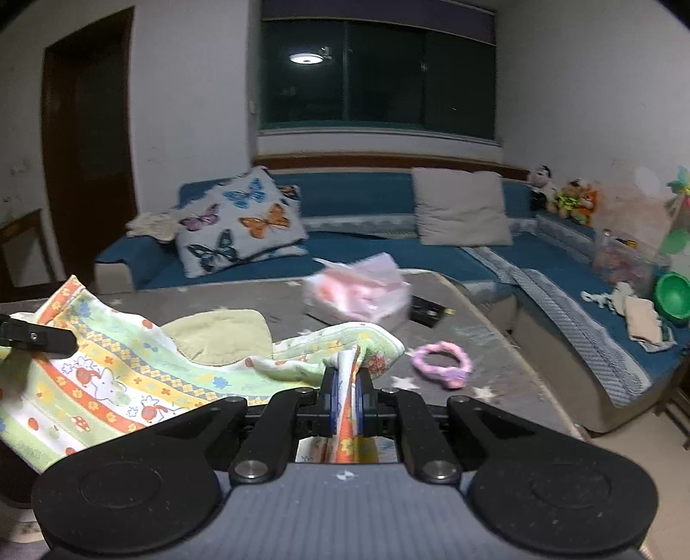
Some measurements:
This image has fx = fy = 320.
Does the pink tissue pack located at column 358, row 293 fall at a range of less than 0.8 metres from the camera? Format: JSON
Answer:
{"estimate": true}
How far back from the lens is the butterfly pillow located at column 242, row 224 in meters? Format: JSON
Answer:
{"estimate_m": 1.45}
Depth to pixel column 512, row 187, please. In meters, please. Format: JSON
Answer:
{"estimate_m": 1.84}
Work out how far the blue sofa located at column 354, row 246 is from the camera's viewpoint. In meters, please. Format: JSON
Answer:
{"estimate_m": 1.66}
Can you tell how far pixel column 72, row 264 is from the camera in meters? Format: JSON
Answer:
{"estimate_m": 1.86}
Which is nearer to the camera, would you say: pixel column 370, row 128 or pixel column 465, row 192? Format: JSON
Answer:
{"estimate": "pixel column 465, row 192"}
